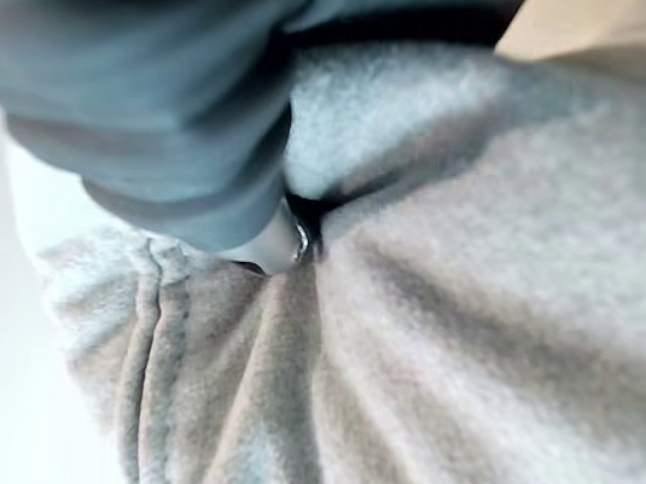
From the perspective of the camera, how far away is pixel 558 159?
6.7 centimetres

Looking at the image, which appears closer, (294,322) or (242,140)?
(242,140)

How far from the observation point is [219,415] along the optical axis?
90 millimetres

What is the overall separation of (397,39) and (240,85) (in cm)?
3.6

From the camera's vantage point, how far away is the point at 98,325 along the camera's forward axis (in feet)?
0.349

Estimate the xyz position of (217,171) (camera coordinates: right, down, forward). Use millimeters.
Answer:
(-17, -12, 62)

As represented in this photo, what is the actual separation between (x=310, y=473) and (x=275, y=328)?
0.032 meters

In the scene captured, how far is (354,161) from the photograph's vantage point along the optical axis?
3.18 inches

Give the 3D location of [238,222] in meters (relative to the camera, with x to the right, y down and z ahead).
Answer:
(-0.016, -0.004, 0.073)

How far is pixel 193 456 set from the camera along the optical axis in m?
0.087

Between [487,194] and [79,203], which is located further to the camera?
[79,203]

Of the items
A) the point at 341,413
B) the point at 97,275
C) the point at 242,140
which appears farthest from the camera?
the point at 97,275

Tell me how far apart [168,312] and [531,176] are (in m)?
0.090

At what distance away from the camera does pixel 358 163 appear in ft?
0.266

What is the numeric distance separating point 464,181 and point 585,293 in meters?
0.027

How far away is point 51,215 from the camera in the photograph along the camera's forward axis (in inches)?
3.92

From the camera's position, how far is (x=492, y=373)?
68 millimetres

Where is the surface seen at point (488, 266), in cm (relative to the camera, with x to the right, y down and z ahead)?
(3.0, 0.5, 7.2)

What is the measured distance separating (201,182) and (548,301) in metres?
0.061

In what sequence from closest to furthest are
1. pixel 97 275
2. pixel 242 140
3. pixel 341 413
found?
pixel 242 140 < pixel 341 413 < pixel 97 275

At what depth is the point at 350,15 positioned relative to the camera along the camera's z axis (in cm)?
7.0

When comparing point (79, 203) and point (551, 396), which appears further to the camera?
point (79, 203)

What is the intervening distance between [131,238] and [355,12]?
0.255 feet
